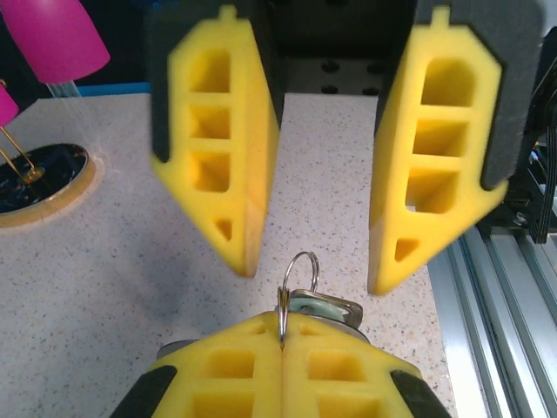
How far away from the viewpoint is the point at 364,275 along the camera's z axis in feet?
1.020

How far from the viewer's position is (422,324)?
272 millimetres

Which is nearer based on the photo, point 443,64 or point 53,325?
point 443,64

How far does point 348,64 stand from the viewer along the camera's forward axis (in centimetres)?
11.5

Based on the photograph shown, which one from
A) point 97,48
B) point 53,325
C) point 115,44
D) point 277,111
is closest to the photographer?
point 277,111

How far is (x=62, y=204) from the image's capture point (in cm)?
43.1

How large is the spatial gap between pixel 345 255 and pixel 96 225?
294mm

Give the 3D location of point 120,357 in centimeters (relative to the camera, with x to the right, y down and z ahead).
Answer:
(-13.3, 12.5, 28.2)

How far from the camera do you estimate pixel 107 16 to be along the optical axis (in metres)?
0.639

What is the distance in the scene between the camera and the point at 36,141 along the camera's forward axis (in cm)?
57.2

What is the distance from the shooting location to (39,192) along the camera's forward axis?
0.431m

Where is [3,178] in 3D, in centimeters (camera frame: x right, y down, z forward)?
(-38.0, -4.2, 46.3)

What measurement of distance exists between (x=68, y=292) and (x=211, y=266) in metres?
0.147

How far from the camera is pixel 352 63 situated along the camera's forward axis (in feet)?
0.376

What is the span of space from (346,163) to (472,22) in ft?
1.196

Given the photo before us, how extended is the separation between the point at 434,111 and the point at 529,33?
0.023 m

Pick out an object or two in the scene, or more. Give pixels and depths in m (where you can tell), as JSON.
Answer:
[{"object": "small silvery key", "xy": [329, 307]}, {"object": "aluminium rail", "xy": [505, 305], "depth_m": 0.276}, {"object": "thin silver keyring", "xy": [298, 280]}]

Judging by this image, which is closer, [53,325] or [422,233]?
[422,233]
